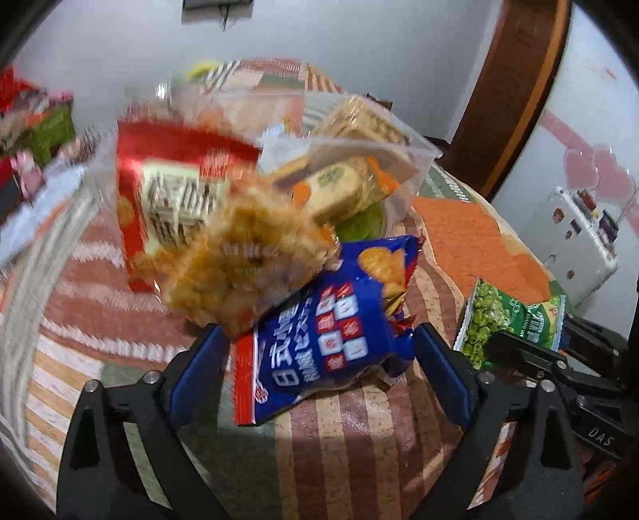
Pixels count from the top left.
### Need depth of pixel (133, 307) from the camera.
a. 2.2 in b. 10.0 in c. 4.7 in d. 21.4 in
c.

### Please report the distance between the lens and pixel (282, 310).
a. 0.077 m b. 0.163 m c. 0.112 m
c.

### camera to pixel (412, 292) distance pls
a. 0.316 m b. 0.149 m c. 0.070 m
b.

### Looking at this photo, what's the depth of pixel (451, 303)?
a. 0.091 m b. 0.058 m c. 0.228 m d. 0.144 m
d.

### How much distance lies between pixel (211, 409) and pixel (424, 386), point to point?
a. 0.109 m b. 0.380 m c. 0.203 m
a.

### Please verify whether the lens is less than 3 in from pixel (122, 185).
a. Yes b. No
b.

